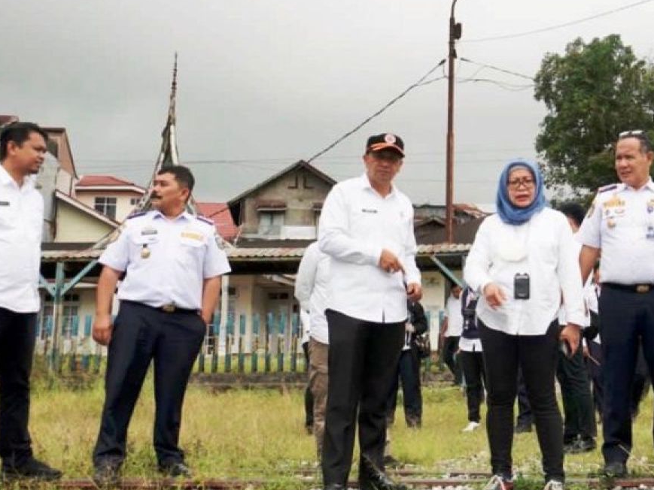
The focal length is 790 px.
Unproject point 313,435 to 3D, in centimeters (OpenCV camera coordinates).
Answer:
(-13, 186, 770)

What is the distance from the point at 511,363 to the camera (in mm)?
4440

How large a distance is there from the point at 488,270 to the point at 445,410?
21.1 feet

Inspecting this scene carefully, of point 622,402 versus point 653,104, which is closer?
point 622,402

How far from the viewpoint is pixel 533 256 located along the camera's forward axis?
4.39m

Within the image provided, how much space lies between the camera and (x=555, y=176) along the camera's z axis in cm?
3832

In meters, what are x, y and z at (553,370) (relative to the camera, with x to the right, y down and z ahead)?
(1.26, 0.70, 4.35)

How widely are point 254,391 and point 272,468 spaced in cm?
856

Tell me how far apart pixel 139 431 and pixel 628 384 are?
14.4 ft

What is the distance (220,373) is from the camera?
14750mm

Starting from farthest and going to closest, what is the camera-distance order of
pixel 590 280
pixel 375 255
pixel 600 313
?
pixel 590 280
pixel 600 313
pixel 375 255

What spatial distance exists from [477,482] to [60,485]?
2.48 metres

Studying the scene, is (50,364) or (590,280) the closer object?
(590,280)

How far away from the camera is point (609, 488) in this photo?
4574 millimetres

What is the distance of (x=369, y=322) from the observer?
440cm

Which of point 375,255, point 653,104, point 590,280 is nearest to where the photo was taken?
point 375,255

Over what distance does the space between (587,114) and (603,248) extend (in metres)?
33.9

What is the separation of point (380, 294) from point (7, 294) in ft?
7.13

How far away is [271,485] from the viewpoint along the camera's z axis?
472 cm

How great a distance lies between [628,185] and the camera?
5194 millimetres

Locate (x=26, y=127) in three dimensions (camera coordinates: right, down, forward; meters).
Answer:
(-1.89, -0.74, 5.05)

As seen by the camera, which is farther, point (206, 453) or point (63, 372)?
point (63, 372)

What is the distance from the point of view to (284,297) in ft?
110
